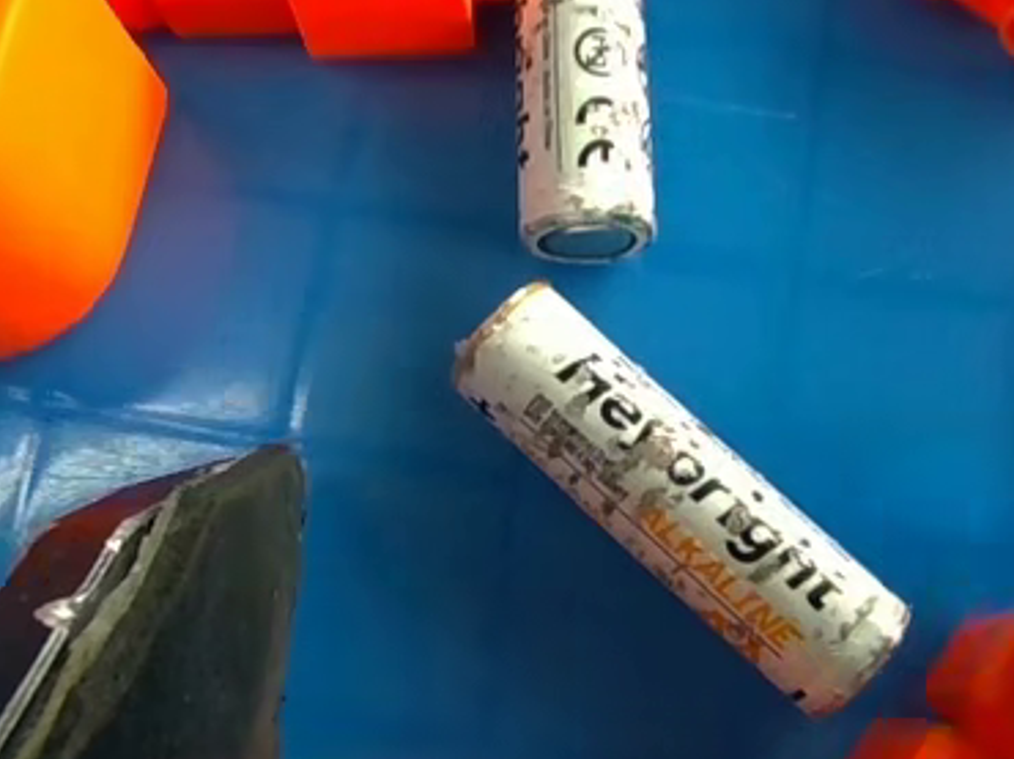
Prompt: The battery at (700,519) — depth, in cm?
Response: 9.7 cm

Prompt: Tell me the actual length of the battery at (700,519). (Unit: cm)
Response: 4.6 cm

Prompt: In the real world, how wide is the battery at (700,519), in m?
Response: 0.013 m

